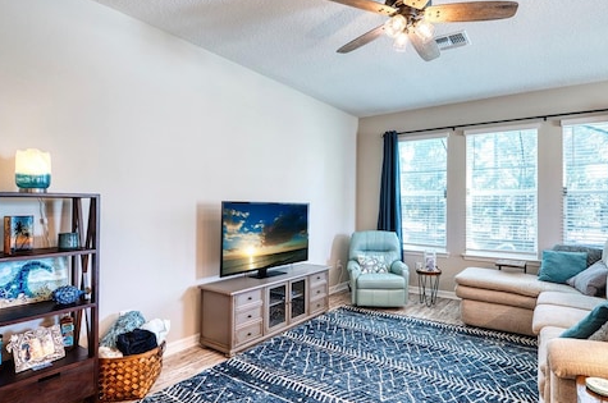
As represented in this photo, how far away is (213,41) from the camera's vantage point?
127 inches

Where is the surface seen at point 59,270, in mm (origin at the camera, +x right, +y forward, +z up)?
(-1594, 2484, -465)

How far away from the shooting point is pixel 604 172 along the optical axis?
3.58m

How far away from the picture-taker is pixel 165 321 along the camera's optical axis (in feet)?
9.10

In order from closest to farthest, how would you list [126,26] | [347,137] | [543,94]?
[126,26], [543,94], [347,137]

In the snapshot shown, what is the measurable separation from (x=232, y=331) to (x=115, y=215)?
129 centimetres

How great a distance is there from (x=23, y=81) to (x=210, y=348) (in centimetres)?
237

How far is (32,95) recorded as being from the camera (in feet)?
7.98

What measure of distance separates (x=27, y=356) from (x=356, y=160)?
449 cm

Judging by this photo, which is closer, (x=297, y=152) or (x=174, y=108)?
(x=174, y=108)

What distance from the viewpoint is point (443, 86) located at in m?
3.99

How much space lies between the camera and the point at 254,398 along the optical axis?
7.56 feet

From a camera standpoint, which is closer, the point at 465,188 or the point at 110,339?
the point at 110,339

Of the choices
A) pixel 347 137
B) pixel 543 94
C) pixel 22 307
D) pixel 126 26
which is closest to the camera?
pixel 22 307

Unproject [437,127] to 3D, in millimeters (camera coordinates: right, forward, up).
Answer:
(1922, 4779, 1056)

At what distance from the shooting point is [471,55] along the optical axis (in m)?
3.16

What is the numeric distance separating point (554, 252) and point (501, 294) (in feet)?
2.71

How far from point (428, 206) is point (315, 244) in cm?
176

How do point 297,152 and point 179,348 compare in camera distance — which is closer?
point 179,348

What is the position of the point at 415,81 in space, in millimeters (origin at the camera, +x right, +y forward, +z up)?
(1292, 3876, 1371)

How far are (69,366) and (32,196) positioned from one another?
1.01 meters

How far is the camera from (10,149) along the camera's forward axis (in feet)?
7.67

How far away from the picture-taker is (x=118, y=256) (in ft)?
9.09
